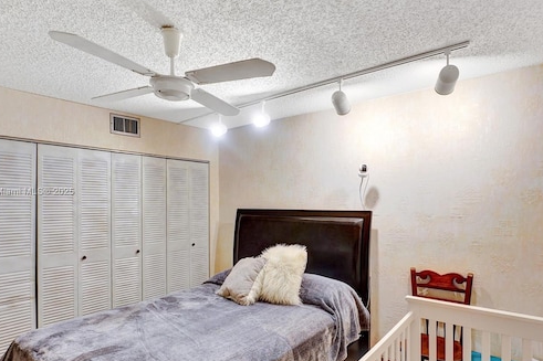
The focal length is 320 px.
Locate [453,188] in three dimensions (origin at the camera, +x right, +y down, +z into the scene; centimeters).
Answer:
(147, 7, 247)

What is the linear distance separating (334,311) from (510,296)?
127cm

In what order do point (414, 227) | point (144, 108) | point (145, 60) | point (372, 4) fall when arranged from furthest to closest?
point (144, 108), point (414, 227), point (145, 60), point (372, 4)

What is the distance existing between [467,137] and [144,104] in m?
2.89

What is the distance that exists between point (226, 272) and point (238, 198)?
1104 mm

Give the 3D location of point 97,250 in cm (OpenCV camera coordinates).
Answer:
(-171, 70, 319)

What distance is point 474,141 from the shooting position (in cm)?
239

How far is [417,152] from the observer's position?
8.79ft

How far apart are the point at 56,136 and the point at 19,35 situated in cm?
129

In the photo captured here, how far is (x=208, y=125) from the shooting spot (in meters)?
4.03

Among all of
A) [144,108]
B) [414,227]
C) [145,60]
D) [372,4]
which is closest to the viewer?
[372,4]

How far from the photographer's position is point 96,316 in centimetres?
227

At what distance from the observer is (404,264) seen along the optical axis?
2.69 m

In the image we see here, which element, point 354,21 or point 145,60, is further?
point 145,60

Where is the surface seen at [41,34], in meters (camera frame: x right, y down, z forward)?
(-1.28, -0.81, 1.87)

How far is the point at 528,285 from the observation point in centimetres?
211

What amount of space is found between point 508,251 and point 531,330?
855mm

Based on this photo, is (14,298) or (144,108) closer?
(14,298)

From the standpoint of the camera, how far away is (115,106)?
10.7 ft

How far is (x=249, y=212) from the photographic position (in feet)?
12.5

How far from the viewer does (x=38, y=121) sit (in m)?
2.89

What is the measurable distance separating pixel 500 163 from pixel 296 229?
6.07ft

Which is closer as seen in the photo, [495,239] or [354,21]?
[354,21]
